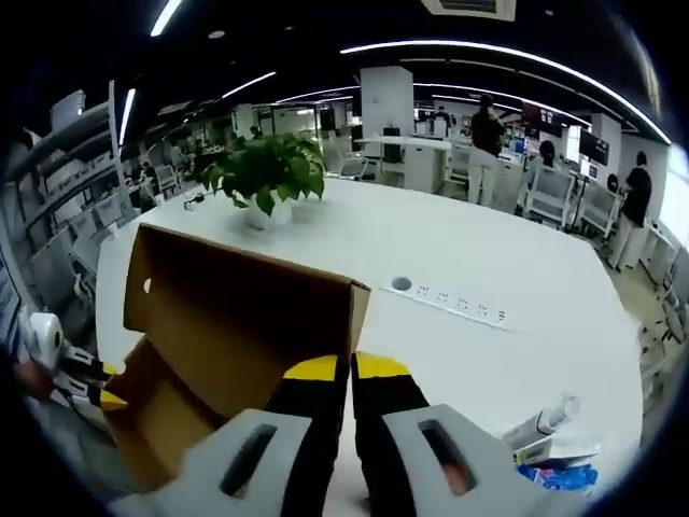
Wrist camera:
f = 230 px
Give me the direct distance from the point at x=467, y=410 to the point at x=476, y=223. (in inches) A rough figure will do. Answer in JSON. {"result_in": 23}
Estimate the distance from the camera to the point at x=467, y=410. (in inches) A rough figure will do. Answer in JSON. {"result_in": 8}
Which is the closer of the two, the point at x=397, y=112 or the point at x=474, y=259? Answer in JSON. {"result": "point at x=474, y=259"}
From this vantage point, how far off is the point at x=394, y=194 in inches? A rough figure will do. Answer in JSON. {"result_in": 34}
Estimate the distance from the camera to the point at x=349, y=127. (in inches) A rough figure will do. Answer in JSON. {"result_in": 207}
